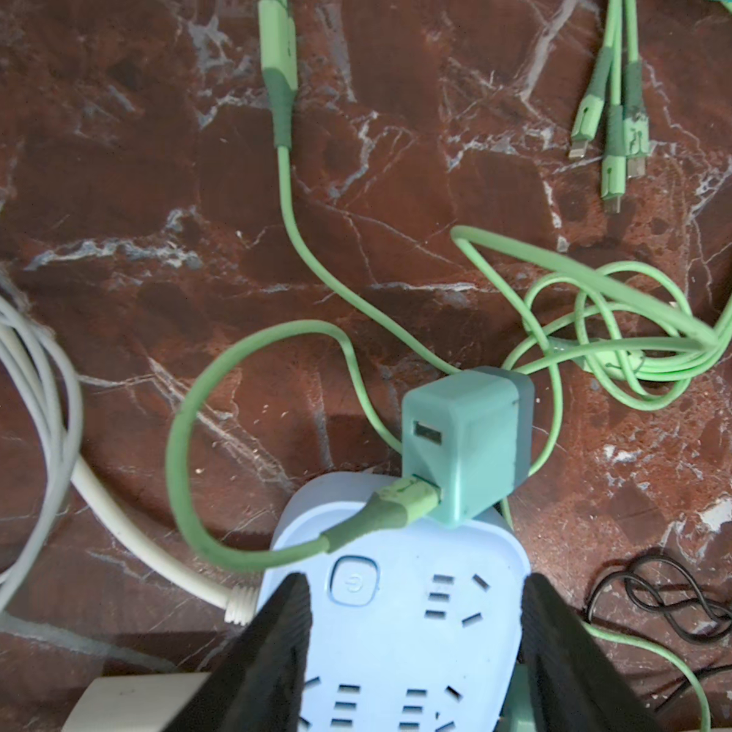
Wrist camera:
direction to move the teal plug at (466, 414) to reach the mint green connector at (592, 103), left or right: right
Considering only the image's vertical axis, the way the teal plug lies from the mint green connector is down.
